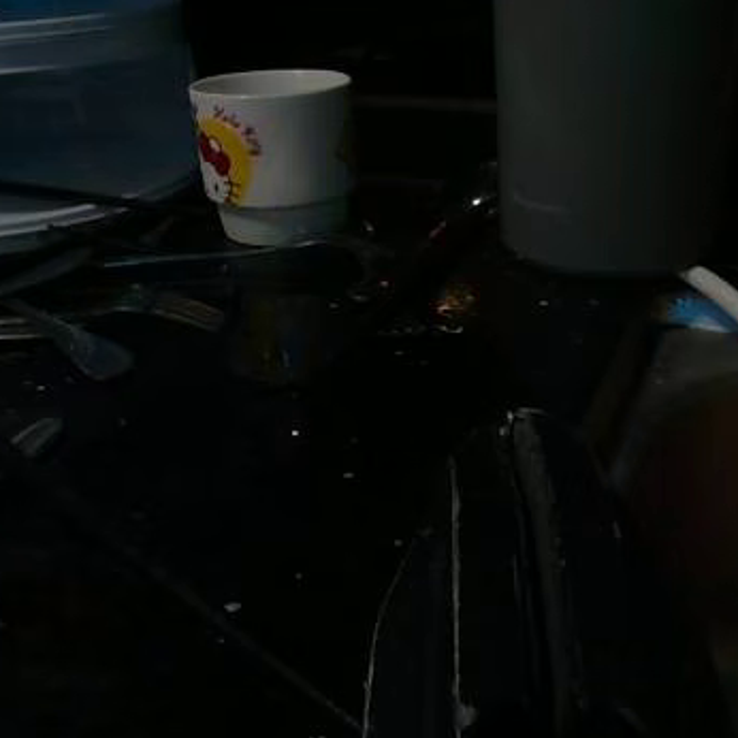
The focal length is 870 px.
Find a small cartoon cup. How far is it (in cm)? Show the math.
Position in the image: (271, 129)
Endpoints: (200, 159), (347, 156)
Apparent span = √((347 − 200)² + (159 − 156)²) = 147 px
Actual span ≈ 7.8 cm
Depth = focal length × actual span / apparent span = 870 × 7.8 / 147 = 46.2 cm
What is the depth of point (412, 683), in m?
0.070
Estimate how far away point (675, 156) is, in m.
0.397
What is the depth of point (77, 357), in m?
0.356
